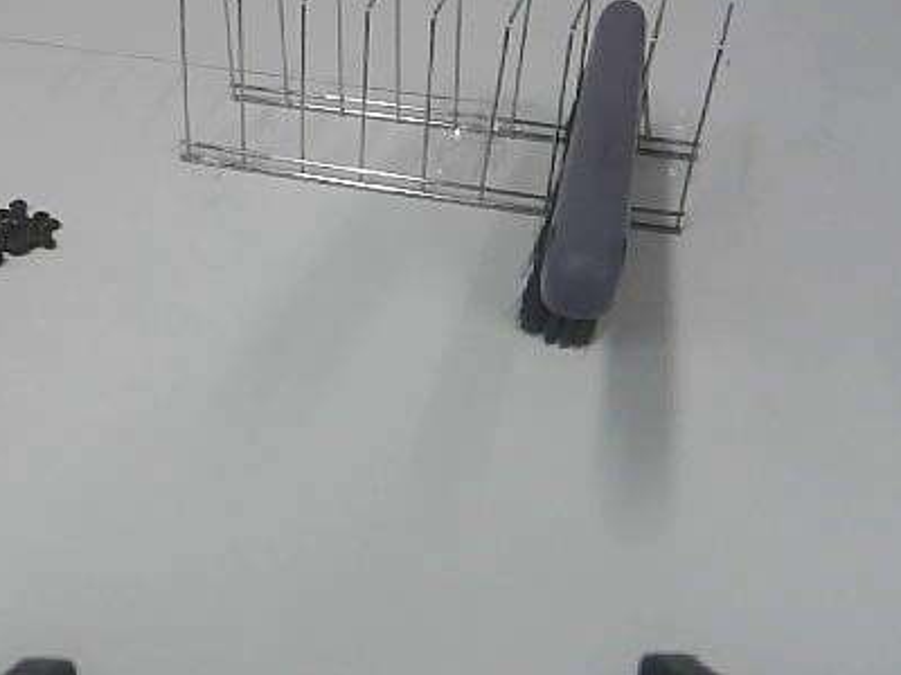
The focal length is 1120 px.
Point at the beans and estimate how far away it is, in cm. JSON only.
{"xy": [12, 235], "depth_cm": 61.3}
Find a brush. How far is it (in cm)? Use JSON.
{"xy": [591, 167], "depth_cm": 47.2}
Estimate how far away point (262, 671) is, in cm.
42.4
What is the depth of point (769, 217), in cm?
64.2
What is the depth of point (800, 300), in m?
0.59
